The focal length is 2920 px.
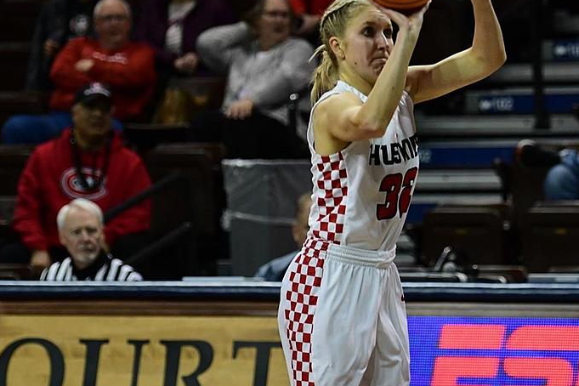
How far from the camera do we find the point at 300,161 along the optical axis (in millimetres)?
18168

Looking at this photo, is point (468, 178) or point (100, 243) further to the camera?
point (468, 178)

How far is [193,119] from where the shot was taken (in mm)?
20490

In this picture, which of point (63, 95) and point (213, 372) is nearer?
point (213, 372)

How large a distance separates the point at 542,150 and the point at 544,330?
6541 millimetres

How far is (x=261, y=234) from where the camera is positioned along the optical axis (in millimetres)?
18006

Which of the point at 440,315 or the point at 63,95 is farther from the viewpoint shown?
the point at 63,95

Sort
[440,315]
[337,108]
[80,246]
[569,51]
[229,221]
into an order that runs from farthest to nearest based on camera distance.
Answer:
[569,51]
[229,221]
[80,246]
[440,315]
[337,108]

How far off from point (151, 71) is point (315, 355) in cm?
1142

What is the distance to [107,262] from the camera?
15.3 m

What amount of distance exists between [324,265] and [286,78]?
9350mm

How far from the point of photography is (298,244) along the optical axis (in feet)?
55.9

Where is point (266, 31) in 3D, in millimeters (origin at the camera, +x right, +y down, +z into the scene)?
(-152, -1072, 19325)

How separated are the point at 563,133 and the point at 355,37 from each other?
38.9 feet

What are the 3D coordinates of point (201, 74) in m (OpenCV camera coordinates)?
(-0.64, -0.87, 21.36)

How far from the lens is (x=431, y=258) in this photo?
17473 mm

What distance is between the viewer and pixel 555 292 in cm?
1157

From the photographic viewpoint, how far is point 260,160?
18263mm

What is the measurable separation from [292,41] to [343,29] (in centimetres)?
972

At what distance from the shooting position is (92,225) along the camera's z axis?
15320 millimetres

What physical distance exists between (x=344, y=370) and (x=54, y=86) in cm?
1310

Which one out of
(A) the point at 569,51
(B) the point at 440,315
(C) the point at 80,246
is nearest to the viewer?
(B) the point at 440,315

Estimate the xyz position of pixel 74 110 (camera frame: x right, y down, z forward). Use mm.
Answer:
(-1331, -513, 18099)
